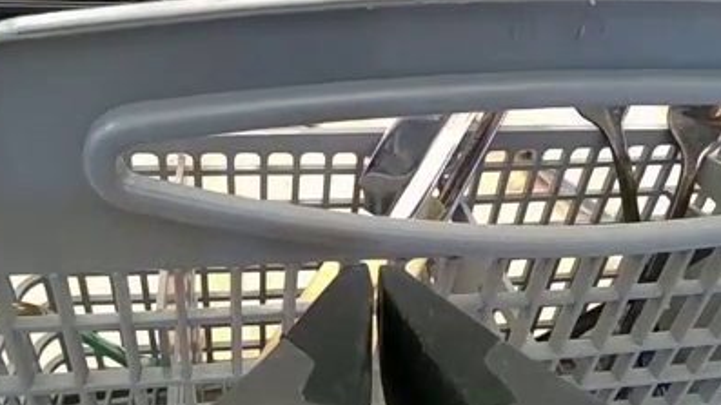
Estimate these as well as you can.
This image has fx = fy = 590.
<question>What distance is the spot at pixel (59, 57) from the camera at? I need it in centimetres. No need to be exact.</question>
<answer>8 cm</answer>
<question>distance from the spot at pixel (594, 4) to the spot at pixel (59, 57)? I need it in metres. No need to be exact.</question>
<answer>0.08 m</answer>
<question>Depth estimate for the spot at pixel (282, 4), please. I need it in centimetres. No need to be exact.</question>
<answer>8 cm</answer>
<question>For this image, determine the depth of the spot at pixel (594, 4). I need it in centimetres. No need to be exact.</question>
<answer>9 cm</answer>
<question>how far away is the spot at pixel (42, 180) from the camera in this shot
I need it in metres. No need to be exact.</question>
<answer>0.09 m</answer>
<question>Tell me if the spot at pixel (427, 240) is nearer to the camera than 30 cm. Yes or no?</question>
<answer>Yes</answer>
